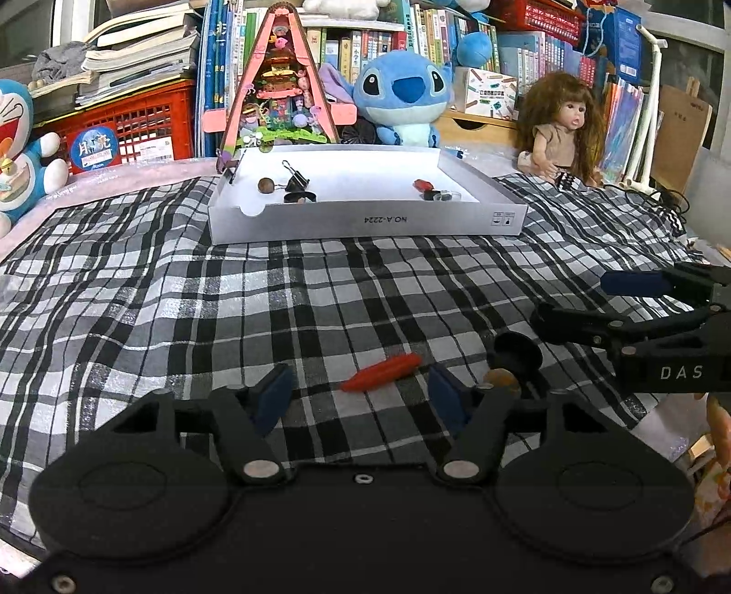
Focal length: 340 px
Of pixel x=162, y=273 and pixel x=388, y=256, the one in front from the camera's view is pixel x=162, y=273.
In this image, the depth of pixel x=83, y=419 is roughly 0.118 meters.
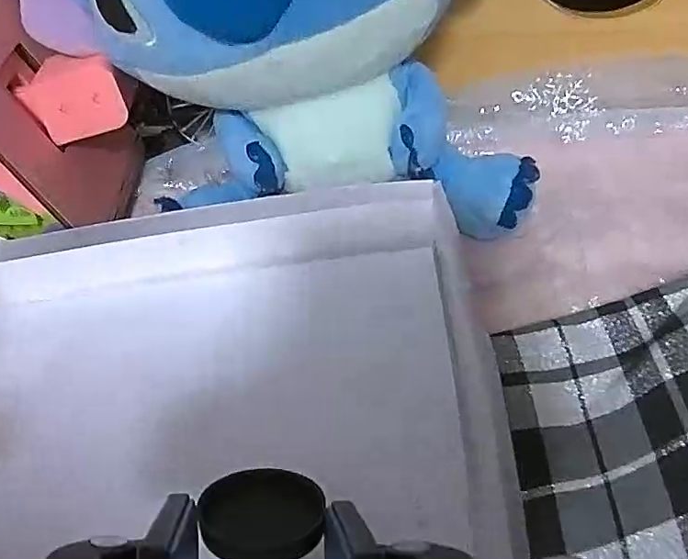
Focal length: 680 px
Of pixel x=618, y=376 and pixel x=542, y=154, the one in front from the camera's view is pixel x=618, y=376.
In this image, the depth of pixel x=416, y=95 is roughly 0.267 meters.
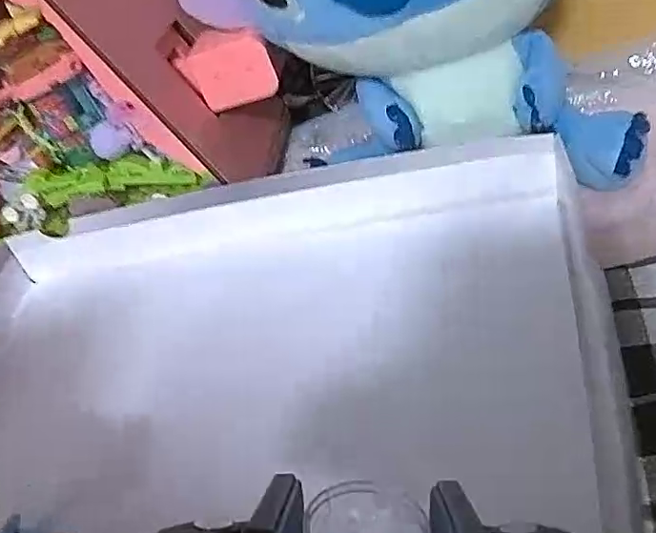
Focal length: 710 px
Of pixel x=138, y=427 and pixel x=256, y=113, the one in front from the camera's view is pixel x=138, y=427.
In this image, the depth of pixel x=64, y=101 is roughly 0.335 meters.
